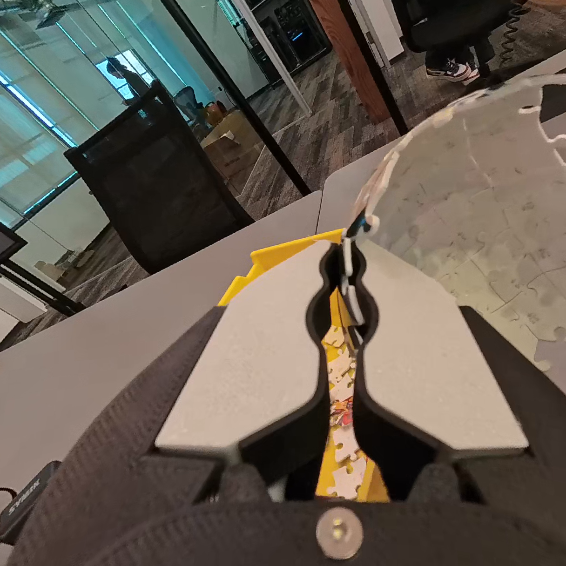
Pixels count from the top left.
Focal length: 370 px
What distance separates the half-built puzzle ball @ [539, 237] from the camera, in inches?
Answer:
6
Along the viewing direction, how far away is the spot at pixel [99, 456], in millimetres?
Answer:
68
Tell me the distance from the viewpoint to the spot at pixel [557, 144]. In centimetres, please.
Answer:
13
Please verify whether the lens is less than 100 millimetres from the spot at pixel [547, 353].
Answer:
No.
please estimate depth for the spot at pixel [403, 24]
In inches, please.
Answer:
65
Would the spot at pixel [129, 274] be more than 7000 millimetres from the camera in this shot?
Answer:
No.
